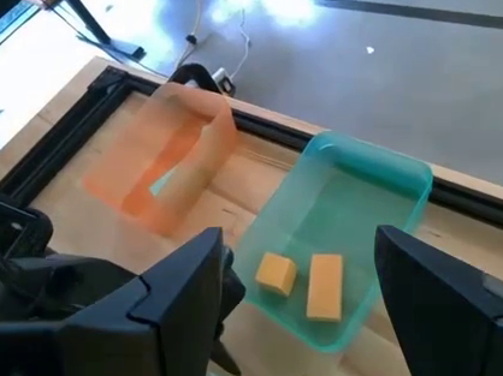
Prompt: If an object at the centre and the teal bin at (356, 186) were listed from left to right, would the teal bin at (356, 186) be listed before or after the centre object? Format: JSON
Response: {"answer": "after"}

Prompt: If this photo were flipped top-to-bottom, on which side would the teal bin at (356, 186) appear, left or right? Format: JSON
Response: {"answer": "right"}

